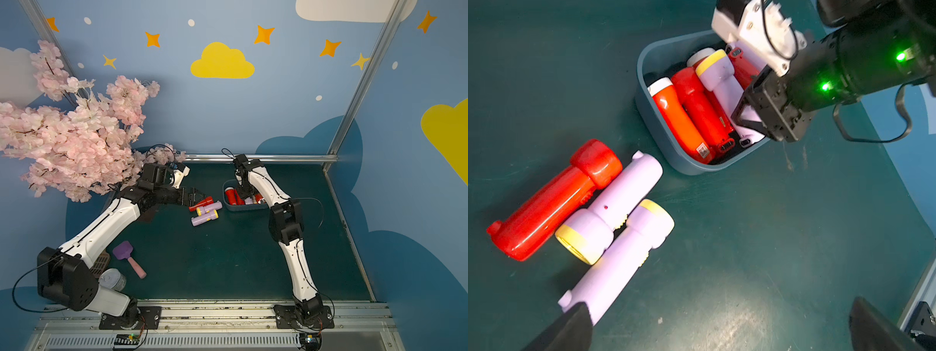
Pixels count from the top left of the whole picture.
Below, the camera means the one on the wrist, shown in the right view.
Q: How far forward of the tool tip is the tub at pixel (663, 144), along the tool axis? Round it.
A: 22 cm
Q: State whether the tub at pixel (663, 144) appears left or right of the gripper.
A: left
